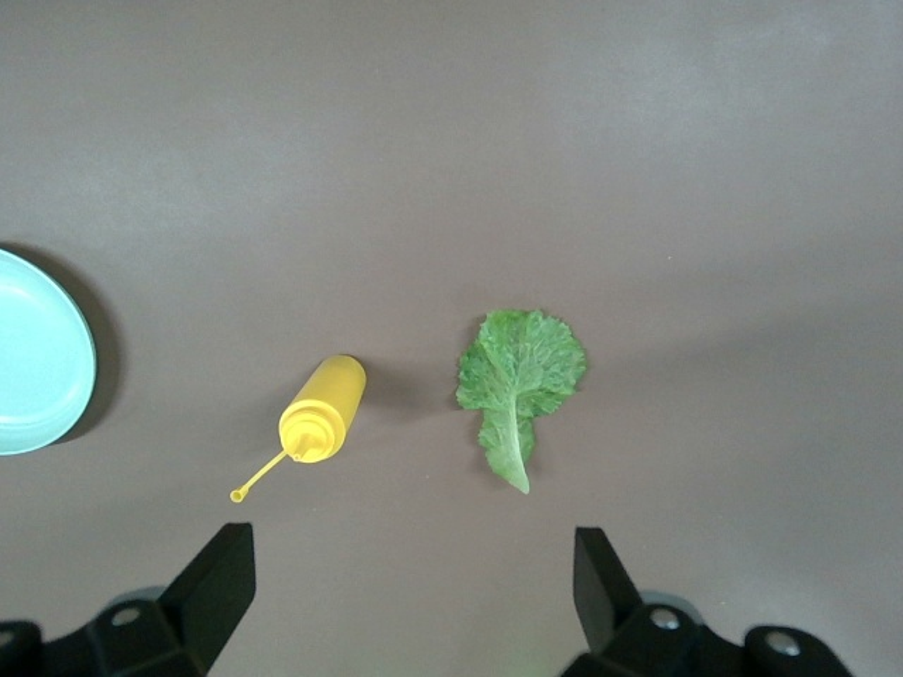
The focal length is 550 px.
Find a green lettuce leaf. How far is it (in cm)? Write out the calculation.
Pixel: (525, 363)
Edges: (484, 447), (545, 316)
Size in the image = √((545 − 484)² + (447 − 316)²) = 145 px
Physical size ≈ 13.8 cm
Depth = focal length × physical size / size in the image = 550 × 13.8 / 145 = 52.3 cm
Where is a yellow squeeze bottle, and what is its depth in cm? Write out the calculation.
Pixel: (315, 423)
Edges: (279, 421), (331, 455)
Size in the image = √((331 − 279)² + (455 − 421)²) = 62 px
Physical size ≈ 4.4 cm
Depth = focal length × physical size / size in the image = 550 × 4.4 / 62 = 39.0 cm
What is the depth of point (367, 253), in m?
0.50
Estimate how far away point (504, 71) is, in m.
0.47
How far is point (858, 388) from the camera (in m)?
0.54
